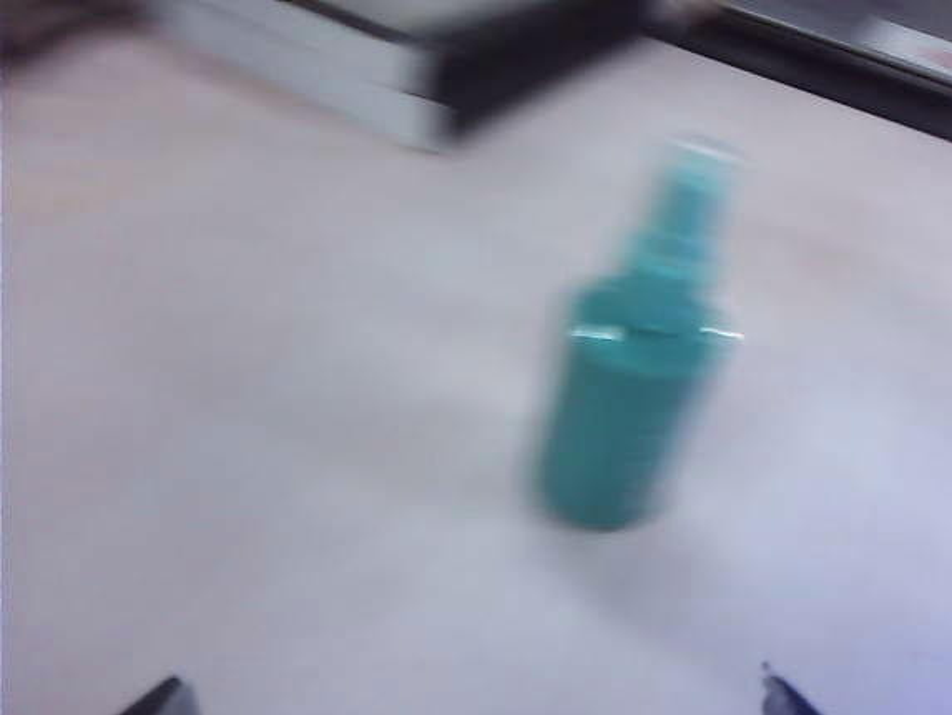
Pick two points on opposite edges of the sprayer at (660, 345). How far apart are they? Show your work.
Actual size ≈ 4.2 cm
Edges: (575, 302), (710, 371)
Size in the image = √((710 - 575)² + (371 - 302)²) = 152 px
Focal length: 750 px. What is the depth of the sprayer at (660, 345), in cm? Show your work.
Distance = focal length × actual size / size in the image = 750 × 4.2 / 152 = 20.7 cm
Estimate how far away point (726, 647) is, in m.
0.221
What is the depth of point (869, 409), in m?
0.313
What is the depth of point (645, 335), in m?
0.200
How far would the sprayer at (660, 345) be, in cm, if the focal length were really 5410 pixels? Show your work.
Distance = focal length × actual size / size in the image = 5410 × 4.2 / 152 = 149.5 cm
